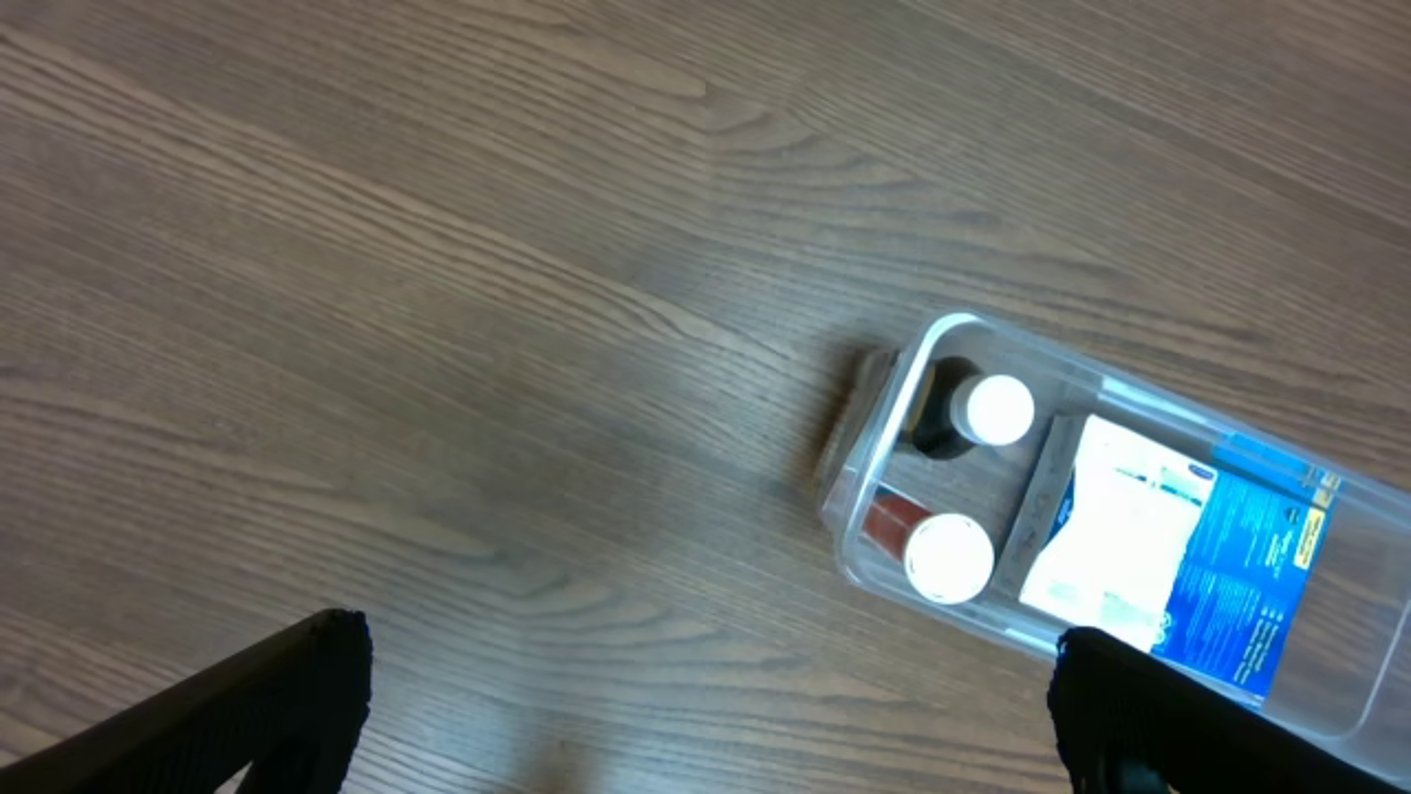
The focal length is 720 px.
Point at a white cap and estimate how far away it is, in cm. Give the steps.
Position in the image: (949, 554)
Endpoints: (949, 514), (949, 603)
Span in pixels = 603 - 514 = 89 px
True span: about 3.4 cm
Depth = focal length * true span / span in pixels = 720 * 3.4 / 89 = 27.5 cm
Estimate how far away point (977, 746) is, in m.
0.42
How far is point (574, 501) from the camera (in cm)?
39.7
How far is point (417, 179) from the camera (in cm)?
38.6
